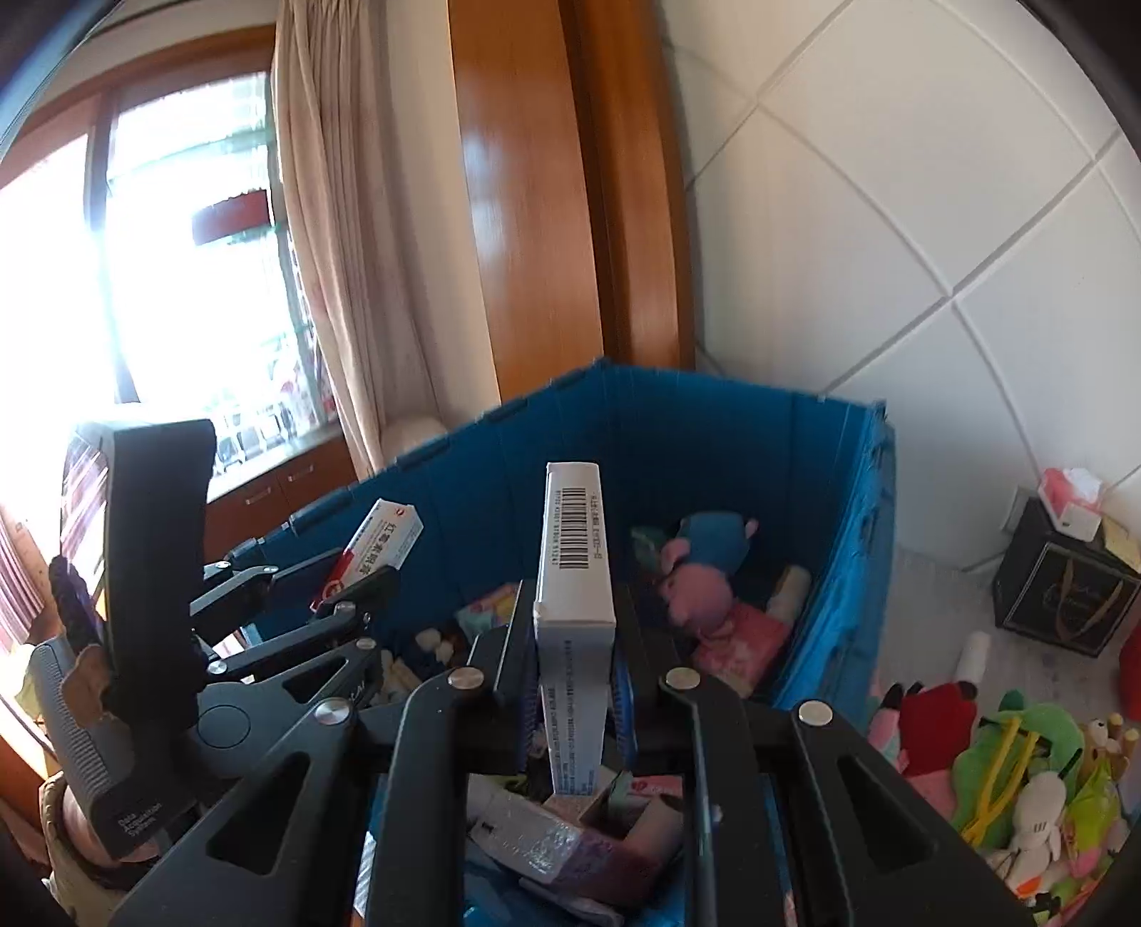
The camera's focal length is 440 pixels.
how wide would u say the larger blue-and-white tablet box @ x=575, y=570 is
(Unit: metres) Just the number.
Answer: 0.018
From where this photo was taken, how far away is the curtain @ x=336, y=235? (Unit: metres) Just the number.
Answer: 0.799
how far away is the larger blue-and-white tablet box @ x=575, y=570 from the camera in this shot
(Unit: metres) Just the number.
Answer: 0.108
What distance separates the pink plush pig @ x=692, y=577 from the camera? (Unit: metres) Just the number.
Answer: 0.454
